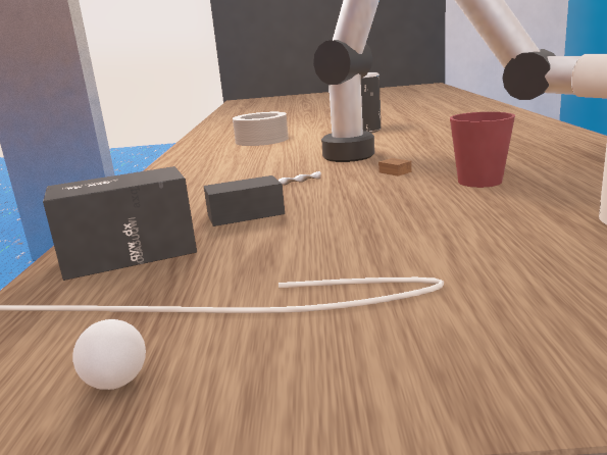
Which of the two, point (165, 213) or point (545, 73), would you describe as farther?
point (545, 73)

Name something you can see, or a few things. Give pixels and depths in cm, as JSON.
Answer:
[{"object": "block", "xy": [244, 200], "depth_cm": 58.7}]

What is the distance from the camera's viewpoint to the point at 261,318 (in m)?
0.382

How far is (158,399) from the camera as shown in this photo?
0.304 m

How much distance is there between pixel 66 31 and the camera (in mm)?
2109

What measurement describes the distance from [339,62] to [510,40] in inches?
9.19

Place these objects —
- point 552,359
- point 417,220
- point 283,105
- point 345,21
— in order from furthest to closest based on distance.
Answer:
point 283,105
point 345,21
point 417,220
point 552,359

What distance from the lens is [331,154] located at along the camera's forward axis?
0.831 metres

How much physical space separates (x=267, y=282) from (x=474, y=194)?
299 mm

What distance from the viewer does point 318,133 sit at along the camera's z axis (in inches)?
43.20

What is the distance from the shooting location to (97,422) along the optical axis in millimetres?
289

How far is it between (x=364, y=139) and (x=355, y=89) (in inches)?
2.96

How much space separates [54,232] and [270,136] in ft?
1.974

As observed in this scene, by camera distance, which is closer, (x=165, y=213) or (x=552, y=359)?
(x=552, y=359)

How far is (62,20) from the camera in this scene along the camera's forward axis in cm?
209.7

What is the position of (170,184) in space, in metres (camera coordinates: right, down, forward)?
(-0.119, -0.039, 0.488)

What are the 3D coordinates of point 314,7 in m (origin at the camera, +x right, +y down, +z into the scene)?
(0.037, -0.725, 1.786)

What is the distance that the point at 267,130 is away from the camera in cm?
101.3
